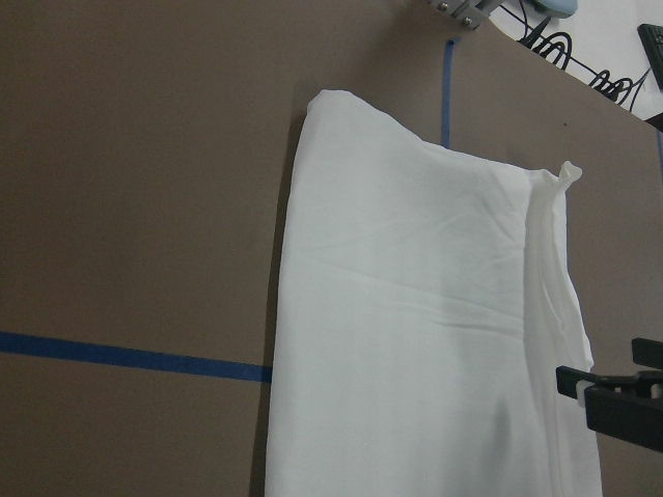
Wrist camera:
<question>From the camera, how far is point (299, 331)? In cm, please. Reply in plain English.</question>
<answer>I'd estimate 32.3 centimetres.</answer>
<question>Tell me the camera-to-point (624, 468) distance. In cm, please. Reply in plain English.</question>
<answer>That's 46.5 centimetres.</answer>
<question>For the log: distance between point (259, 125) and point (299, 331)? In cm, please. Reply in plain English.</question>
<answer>The distance is about 15.3 centimetres.</answer>
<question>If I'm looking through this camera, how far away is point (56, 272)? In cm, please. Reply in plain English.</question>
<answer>Roughly 26.5 centimetres from the viewpoint.</answer>
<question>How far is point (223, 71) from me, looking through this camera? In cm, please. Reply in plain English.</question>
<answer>Its depth is about 35.2 centimetres.</answer>
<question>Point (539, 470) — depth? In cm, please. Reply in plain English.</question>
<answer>I'd estimate 40.2 centimetres.</answer>
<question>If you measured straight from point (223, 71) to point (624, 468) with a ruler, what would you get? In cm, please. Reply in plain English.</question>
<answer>Around 51.2 centimetres.</answer>
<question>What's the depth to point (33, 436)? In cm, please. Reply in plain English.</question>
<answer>24.1 centimetres from the camera.</answer>
